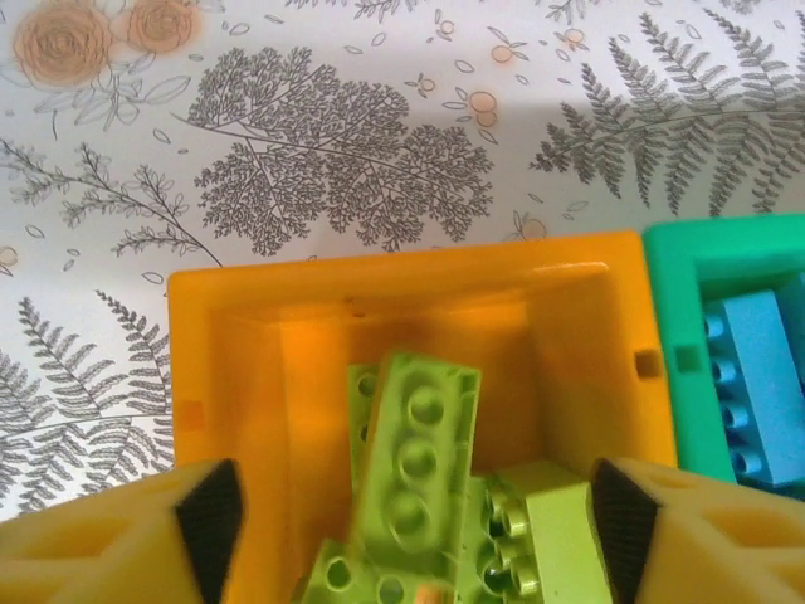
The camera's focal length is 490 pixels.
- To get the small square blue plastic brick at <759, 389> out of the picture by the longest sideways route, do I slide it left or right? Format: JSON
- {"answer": "left"}
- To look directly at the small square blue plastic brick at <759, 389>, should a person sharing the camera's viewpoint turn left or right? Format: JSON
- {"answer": "right"}
